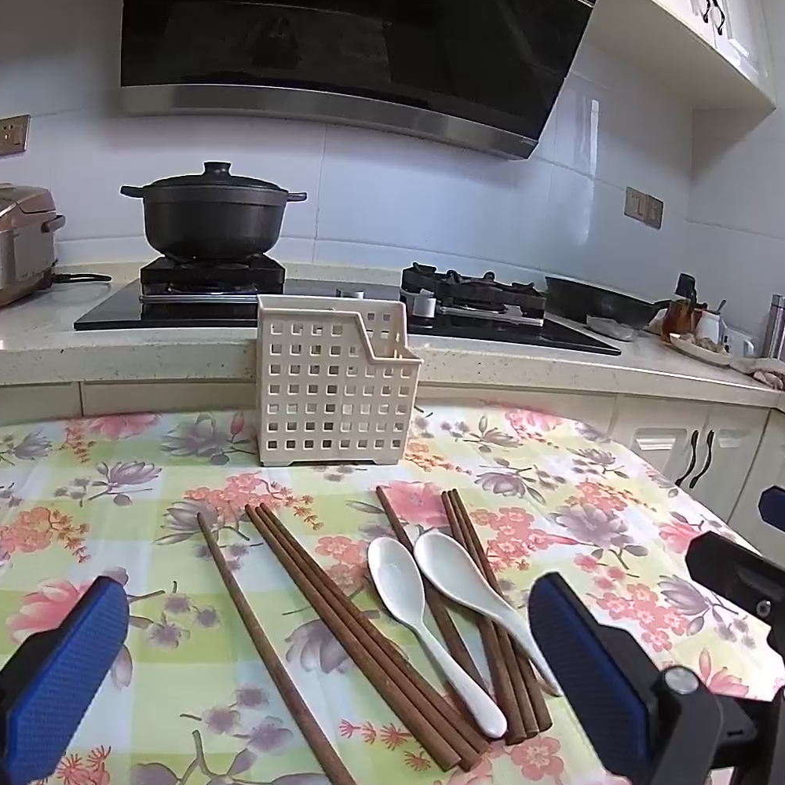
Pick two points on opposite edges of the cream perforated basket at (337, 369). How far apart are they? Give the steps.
True span ~ 14.4 cm
Edge pixels: (257, 381), (417, 381)
Apparent span = 417 - 257 = 160 px
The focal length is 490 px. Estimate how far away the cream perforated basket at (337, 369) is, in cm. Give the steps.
Depth = focal length * true span / apparent span = 490 * 14.4 / 160 = 44.1 cm
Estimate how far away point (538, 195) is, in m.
1.050
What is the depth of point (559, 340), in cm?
67.7
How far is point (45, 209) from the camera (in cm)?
68.9
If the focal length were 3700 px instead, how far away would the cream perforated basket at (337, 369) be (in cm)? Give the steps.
Depth = focal length * true span / apparent span = 3700 * 14.4 / 160 = 333.0 cm
